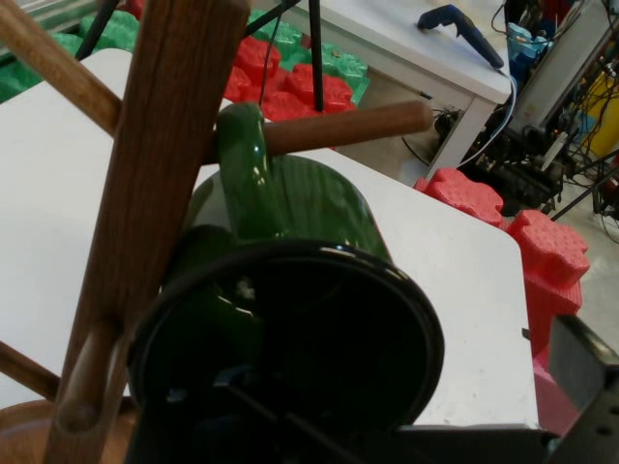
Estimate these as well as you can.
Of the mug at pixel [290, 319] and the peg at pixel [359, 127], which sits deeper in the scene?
The mug, I'd say.
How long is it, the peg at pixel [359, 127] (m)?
About 0.045 metres.
